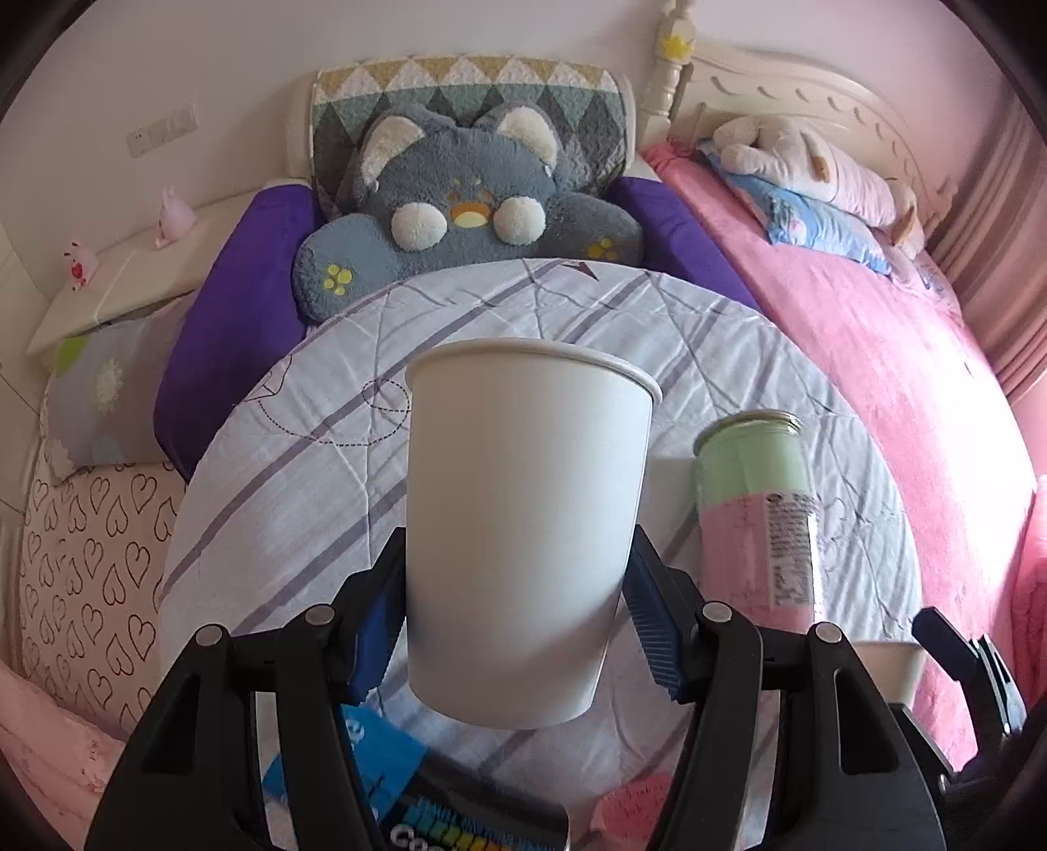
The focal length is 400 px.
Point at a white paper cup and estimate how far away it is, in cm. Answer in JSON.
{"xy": [524, 524], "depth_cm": 8.3}
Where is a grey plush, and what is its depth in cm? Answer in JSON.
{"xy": [459, 210], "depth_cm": 63.2}
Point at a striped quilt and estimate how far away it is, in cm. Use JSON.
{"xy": [315, 472], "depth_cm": 20.3}
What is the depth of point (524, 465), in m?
0.08
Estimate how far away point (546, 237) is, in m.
0.68
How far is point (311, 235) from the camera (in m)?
0.58
